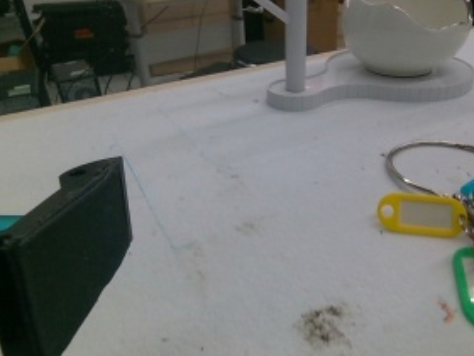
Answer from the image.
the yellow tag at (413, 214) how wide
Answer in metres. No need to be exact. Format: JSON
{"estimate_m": 0.02}

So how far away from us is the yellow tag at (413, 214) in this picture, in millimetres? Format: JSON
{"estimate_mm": 210}

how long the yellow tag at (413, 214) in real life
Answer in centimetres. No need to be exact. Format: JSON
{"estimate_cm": 5}

